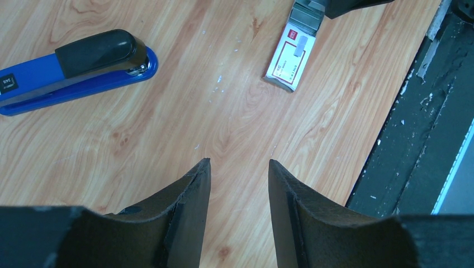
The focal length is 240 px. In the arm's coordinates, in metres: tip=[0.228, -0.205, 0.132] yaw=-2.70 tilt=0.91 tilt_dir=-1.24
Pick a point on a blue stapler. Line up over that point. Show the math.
Blue stapler: pixel (105, 61)
Where the gripper would land: (223, 152)
Gap right in the picture ~ -0.101 m
Gap up in the picture ~ 0.077 m
Picture right, in the arm's axes = (cos(yaw), sin(yaw)) = (cos(-2.70), sin(-2.70)) = (-0.904, -0.427)
Picture up, in the arm's axes = (-sin(yaw), cos(yaw)) = (0.427, -0.904)
Move = gap right * picture right + gap up * picture up = -0.101 * (-0.904, -0.427) + 0.077 * (0.427, -0.904) = (0.124, -0.026) m
Goal = tip + move = (0.228, -0.205) + (0.124, -0.026) = (0.352, -0.231) m
Length of the move = sqrt(0.124**2 + (-0.026)**2) = 0.127 m
Lined up to begin with (within 0.02 m)? 0.127 >= 0.02, so no
